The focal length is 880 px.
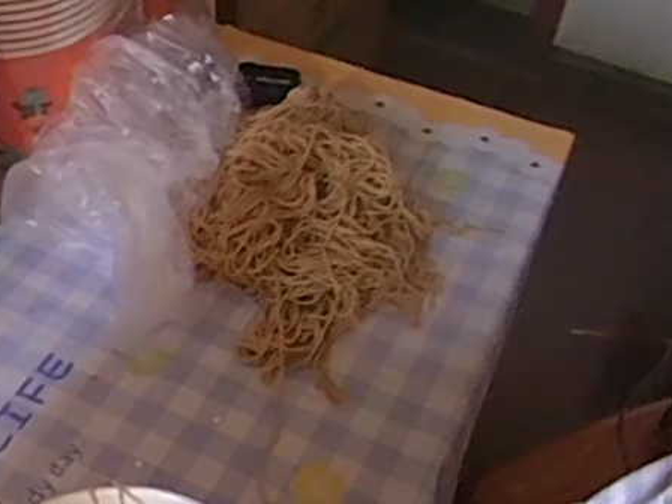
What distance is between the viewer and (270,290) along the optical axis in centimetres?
67.7

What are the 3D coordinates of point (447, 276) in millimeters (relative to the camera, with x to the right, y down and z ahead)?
(95, 21, 747)

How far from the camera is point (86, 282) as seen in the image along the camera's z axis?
0.702 metres

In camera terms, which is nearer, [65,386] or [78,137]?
[65,386]

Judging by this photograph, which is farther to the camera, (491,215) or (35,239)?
(491,215)

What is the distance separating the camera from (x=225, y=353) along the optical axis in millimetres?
661

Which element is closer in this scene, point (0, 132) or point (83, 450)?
point (83, 450)

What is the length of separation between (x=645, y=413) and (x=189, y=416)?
0.661 metres

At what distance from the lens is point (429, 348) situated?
27.09 inches

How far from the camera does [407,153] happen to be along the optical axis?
2.770ft

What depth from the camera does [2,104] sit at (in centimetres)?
71.9

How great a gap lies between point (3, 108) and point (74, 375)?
24.4 cm

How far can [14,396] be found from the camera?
62.5 cm

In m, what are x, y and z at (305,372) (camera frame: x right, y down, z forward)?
(-0.023, 0.090, 0.656)

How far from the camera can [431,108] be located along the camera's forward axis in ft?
2.981

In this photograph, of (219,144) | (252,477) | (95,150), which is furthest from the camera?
(219,144)

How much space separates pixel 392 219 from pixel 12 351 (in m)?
0.316

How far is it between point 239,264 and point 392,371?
14.3 cm

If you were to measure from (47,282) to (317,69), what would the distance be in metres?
0.395

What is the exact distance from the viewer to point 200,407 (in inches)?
24.49

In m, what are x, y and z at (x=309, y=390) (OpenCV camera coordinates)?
(-0.019, 0.102, 0.643)

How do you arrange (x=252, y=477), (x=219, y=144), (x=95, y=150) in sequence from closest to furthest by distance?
(x=252, y=477) → (x=95, y=150) → (x=219, y=144)
